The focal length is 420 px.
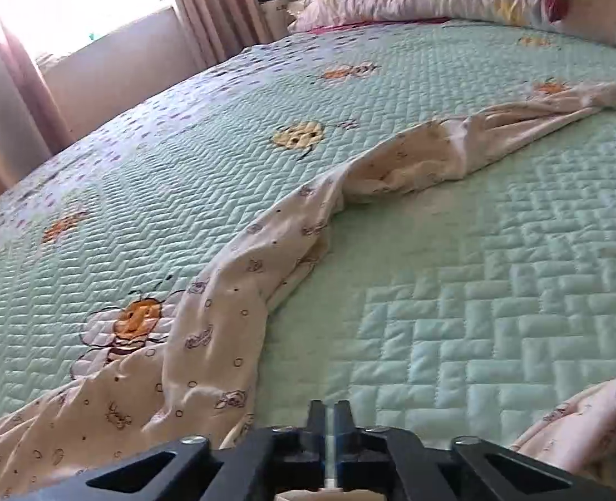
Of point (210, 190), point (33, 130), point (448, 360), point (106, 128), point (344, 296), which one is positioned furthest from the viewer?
point (33, 130)

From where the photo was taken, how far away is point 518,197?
0.300m

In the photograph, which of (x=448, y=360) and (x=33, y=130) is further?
(x=33, y=130)

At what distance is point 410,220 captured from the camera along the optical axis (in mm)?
315

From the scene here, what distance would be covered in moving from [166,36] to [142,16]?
203mm

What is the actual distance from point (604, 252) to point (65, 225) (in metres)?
0.700

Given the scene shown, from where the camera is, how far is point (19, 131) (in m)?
1.748

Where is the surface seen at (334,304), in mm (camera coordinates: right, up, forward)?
(17, -34, 266)

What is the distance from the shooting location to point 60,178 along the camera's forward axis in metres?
0.939

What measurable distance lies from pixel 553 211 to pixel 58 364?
1.399 feet

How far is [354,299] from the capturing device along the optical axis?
0.264 m

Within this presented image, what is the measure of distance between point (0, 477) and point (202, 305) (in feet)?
0.703

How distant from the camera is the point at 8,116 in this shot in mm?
1687

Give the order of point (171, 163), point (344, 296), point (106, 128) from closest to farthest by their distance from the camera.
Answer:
point (344, 296)
point (171, 163)
point (106, 128)

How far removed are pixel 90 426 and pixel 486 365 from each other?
0.244 m

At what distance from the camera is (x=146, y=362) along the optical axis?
0.775ft

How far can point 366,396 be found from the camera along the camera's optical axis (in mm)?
203

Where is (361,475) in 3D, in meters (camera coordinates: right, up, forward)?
(0.013, -0.053, 0.088)

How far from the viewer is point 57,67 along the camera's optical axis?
1853mm

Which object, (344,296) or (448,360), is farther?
(344,296)

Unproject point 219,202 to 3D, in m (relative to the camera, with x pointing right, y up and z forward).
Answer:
(-0.094, 0.052, 0.439)

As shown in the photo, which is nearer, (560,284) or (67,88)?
(560,284)

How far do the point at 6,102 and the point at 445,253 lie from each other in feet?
7.596
